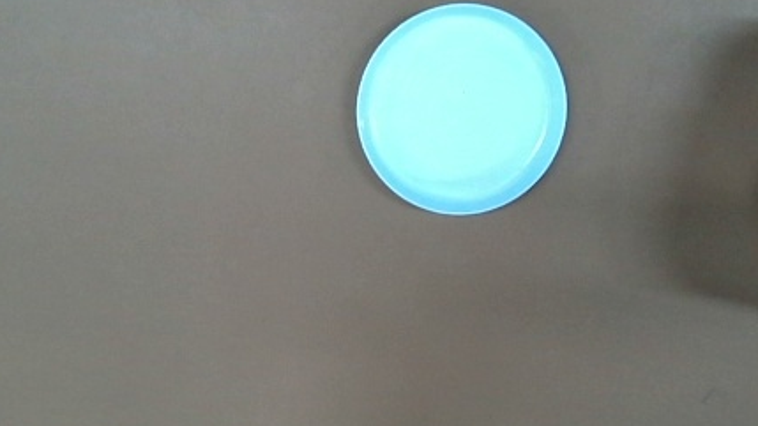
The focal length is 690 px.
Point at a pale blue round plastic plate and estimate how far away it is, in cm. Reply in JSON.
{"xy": [462, 92], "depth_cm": 61.4}
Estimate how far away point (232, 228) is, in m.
0.66
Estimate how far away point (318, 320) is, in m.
0.67
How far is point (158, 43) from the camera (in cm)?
62.2
